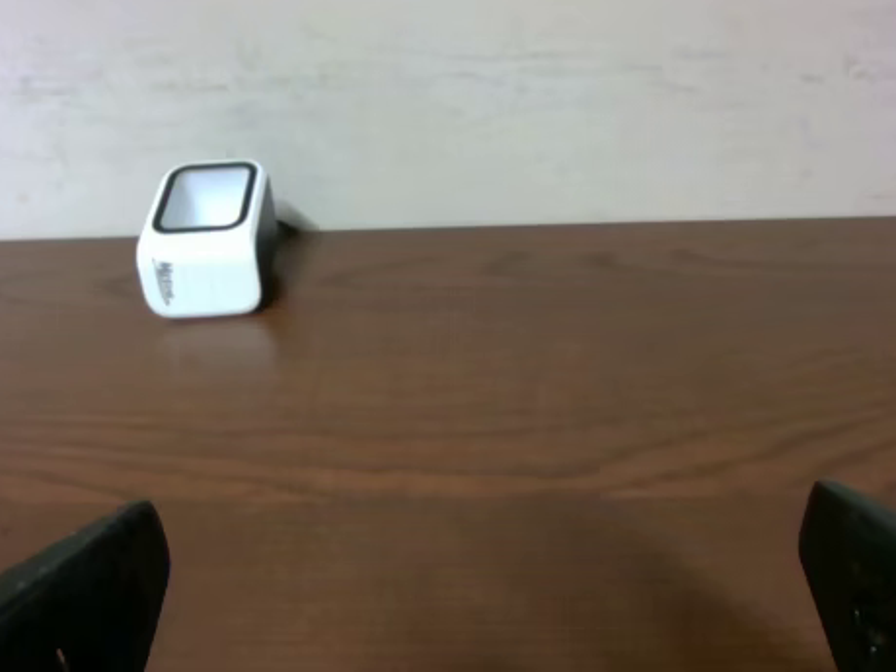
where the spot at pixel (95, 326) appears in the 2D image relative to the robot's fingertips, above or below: Above.
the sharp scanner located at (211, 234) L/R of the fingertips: Left.
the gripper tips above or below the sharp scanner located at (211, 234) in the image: Below.
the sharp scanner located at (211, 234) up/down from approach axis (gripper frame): Down: 6.2 centimetres.
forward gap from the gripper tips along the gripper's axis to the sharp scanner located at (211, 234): 36.6 centimetres.
